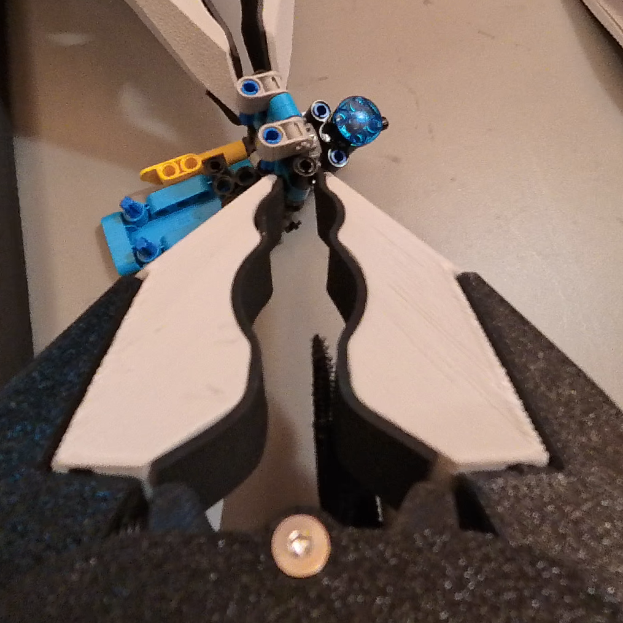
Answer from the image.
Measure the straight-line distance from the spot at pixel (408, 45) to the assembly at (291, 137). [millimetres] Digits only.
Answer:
115
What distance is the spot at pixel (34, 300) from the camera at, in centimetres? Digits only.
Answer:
16.7
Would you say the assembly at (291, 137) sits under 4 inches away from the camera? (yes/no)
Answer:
No.
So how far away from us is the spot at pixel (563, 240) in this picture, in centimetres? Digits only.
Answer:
19.2
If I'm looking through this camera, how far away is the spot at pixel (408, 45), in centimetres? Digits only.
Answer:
20.6
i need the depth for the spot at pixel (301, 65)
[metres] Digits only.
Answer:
0.199
